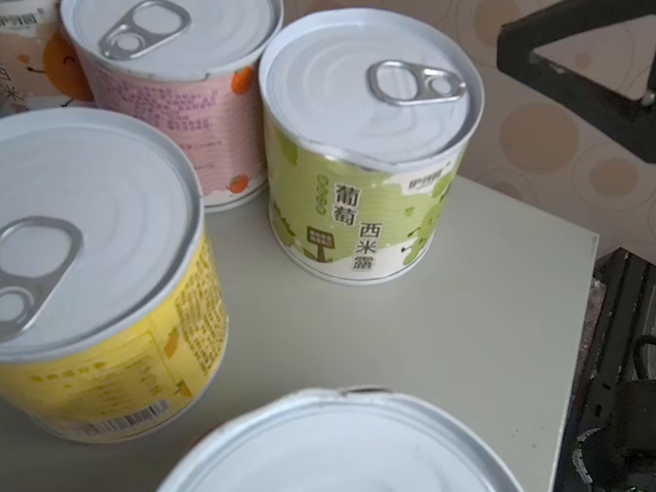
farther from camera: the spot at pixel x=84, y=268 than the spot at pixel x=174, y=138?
nope
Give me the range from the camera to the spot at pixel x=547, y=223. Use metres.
0.212m
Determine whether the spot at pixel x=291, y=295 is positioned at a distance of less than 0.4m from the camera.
yep
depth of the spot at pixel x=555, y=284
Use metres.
0.193m
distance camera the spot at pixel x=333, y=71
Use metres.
0.162m
